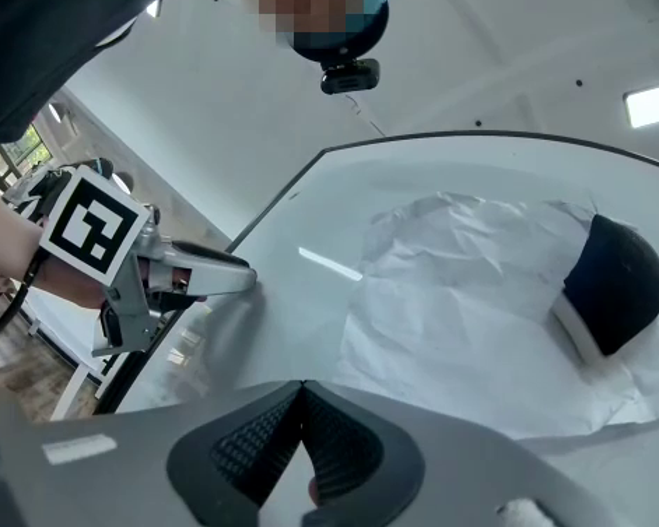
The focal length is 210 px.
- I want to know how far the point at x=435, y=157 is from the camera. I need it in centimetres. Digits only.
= 30.4
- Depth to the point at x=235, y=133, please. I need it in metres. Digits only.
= 2.546
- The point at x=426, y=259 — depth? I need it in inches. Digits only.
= 6.8
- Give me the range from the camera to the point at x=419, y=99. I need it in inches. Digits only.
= 69.1
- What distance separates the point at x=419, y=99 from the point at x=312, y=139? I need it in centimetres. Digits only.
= 132.4
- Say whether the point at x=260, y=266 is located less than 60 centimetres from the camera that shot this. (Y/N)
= Y
